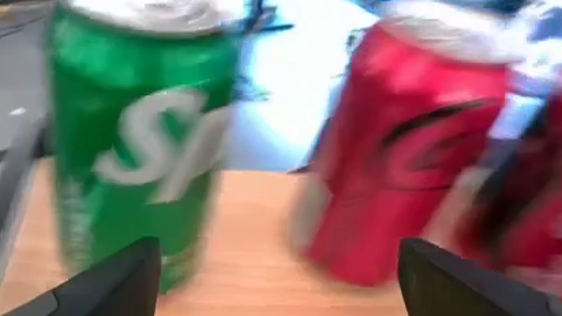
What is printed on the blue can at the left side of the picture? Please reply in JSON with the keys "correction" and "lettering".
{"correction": "The can on the left is green, not blue", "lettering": "White letters, with 'Sp' visible"}
I want to know how far the spot at pixel (23, 243) is from the camera.
Roughly 187 mm.
The green can at pixel (142, 136) is how far from the camera?
About 125 mm from the camera.
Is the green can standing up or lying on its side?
Standing upright
Could you figure out which of the spot at pixel (420, 115) and the spot at pixel (274, 143) is farther away?
That would be the spot at pixel (274, 143).
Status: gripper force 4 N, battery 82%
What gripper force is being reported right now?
The reported gripper force is 4 N.
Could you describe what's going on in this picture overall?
A blurry close-up shows drink cans on a light wooden-looking surface, with a green one on the left and red ones toward the right. Two dark gripper fingers poke in at the bottom edge. The background is bright and out of focus.
